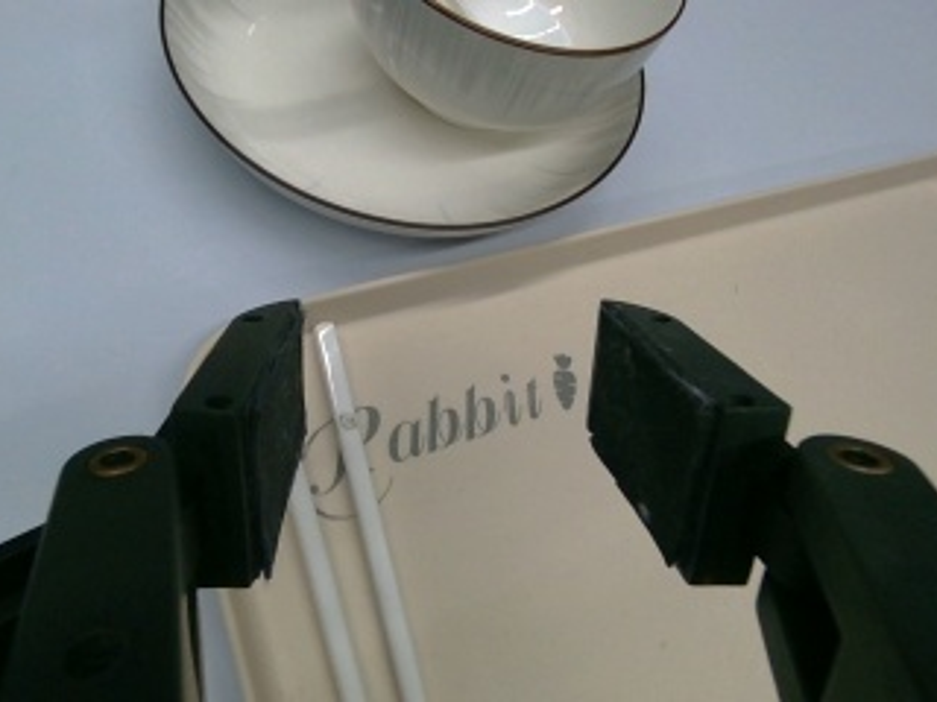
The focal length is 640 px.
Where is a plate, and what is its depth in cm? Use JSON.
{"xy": [297, 100], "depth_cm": 24.3}
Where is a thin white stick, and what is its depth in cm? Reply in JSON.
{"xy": [326, 334], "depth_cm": 20.6}
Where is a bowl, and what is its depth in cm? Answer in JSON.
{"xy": [513, 65], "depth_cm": 18.7}
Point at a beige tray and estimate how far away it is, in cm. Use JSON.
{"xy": [847, 279], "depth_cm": 26.2}
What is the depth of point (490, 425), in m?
0.207
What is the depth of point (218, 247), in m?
0.219
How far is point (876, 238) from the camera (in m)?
0.275
